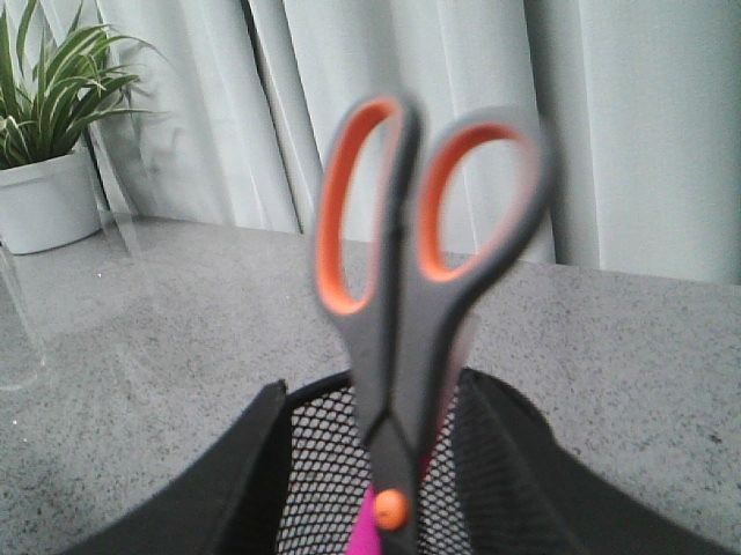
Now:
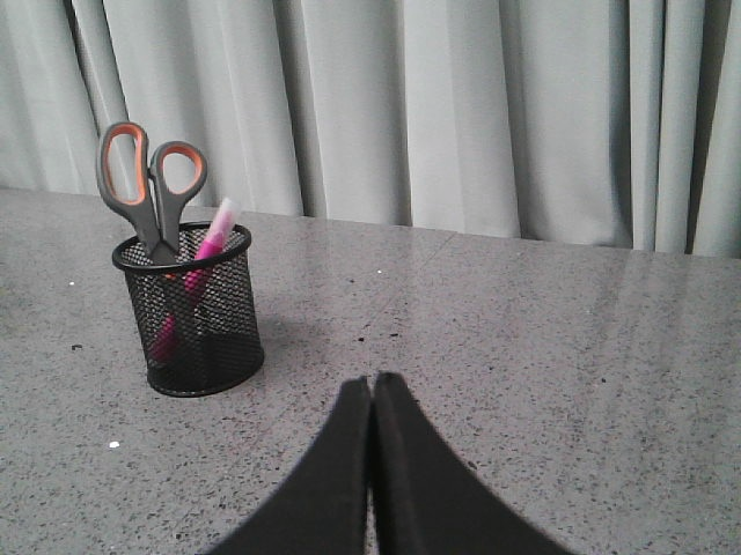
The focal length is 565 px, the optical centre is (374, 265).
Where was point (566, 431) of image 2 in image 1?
out of view
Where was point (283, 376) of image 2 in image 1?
out of view
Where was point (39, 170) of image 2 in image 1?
[226, 202]
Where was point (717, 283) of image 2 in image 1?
out of view
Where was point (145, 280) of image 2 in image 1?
out of view
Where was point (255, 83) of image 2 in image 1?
[485, 63]
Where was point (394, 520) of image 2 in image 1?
on the gripper
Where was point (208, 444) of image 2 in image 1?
out of view
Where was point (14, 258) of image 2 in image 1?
[169, 329]
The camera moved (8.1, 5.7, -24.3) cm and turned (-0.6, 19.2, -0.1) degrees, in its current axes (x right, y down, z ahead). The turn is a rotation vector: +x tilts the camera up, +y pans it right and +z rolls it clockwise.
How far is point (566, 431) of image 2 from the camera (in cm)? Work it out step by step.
Match in image 1: out of view, so can't triangulate
Depth ~ 33.0 cm
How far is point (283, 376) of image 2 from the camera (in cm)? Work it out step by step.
Match in image 1: out of view, so can't triangulate
Depth ~ 39.8 cm
